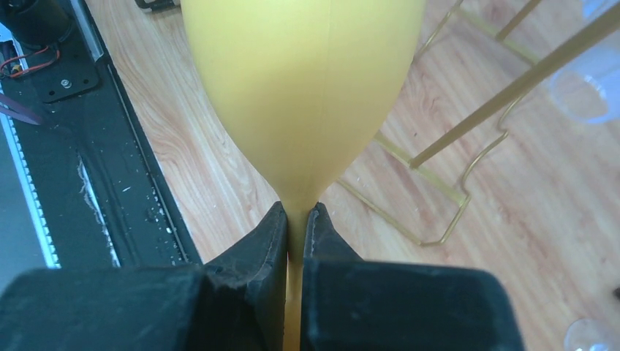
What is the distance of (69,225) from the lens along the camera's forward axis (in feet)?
1.136

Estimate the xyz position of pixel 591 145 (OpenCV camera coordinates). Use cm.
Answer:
(40.7, -4.1, 44.3)

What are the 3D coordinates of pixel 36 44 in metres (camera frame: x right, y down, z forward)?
(-0.331, -0.158, 0.382)

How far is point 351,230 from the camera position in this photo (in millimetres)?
379

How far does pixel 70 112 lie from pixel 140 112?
81 mm

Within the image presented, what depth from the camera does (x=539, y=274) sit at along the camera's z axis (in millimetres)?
387

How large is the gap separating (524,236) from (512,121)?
0.527ft

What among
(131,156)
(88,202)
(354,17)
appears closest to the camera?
(354,17)

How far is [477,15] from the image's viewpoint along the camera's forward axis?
0.484 metres

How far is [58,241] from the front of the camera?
34.1 cm

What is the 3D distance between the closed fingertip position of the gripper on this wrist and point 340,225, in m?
0.239

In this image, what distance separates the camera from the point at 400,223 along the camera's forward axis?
38.7 centimetres

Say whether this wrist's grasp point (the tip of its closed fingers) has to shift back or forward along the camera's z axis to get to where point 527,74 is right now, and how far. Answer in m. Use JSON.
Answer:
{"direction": "forward", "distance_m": 0.039}

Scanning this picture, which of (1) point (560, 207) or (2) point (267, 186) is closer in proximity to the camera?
(2) point (267, 186)

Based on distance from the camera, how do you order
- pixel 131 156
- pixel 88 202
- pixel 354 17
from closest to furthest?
pixel 354 17 → pixel 88 202 → pixel 131 156

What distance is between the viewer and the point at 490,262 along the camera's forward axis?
385mm

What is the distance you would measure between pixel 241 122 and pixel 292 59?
0.088 ft

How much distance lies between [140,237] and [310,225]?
12.27 inches

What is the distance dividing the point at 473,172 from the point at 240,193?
30.4 centimetres

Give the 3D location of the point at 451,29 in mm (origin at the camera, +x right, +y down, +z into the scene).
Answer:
(219, -219, 472)

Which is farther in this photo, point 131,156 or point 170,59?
point 170,59

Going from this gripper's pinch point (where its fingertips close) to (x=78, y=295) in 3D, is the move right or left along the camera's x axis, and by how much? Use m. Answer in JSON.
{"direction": "left", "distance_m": 0.018}

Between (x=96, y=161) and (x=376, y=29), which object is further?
(x=96, y=161)

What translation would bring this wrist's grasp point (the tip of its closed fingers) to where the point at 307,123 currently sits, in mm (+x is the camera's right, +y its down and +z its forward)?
(6, -32, -61)

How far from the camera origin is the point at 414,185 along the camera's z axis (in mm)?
402

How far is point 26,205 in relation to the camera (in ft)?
1.144

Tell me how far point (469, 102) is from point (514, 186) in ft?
0.423
